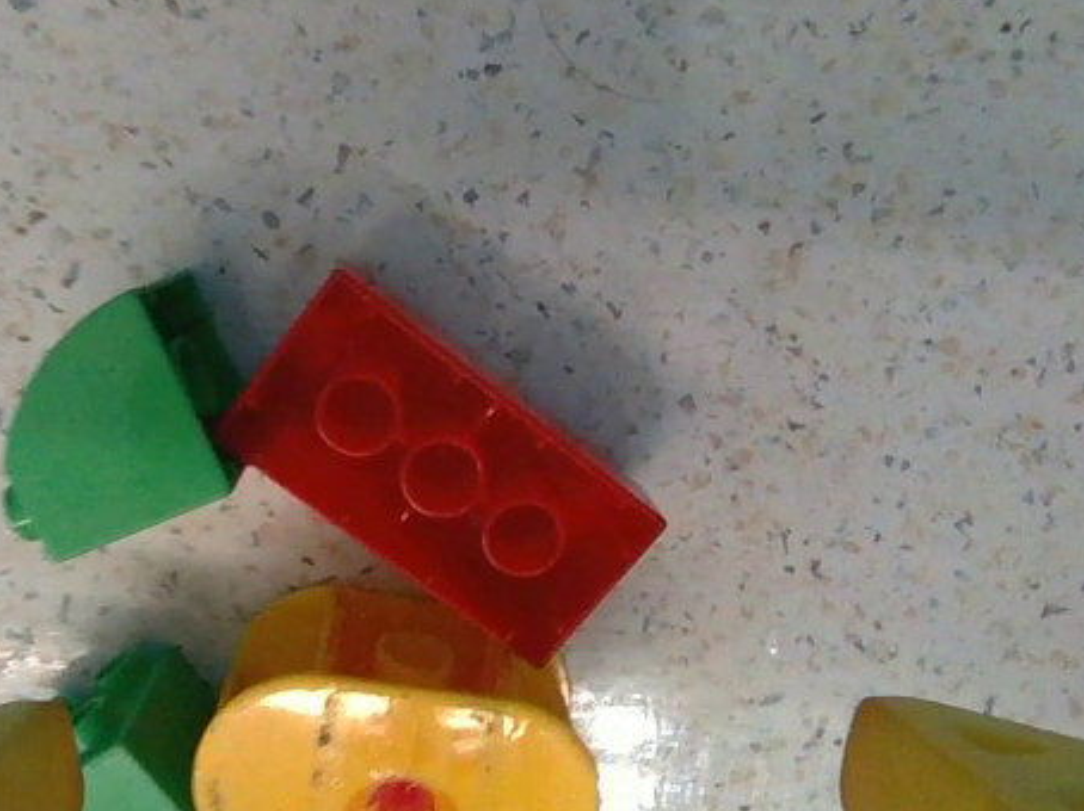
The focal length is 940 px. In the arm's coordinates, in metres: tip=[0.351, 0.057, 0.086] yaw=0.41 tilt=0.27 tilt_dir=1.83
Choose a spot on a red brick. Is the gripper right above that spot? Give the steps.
Red brick: at (442, 463)
Where the gripper would land: (442, 557)
Error right in the picture ≈ 0.000 m
Error up in the picture ≈ 0.015 m
Picture right, in the arm's axes = (cos(yaw), sin(yaw)) = (cos(0.41), sin(0.41)) = (0.917, 0.399)
Picture up, in the arm's axes = (-sin(yaw), cos(yaw)) = (-0.399, 0.917)
Move = error right × picture right + error up × picture up = 0.000 × (0.917, 0.399) + 0.015 × (-0.399, 0.917) = (-0.006, 0.014) m
New position = tip + move = (0.351, 0.057) + (-0.006, 0.014) = (0.345, 0.071) m
Length of the move = √((-0.006)² + 0.014²) = 0.015 m
Lined up (within 0.02 m)? 0.015 < 0.02, so yes
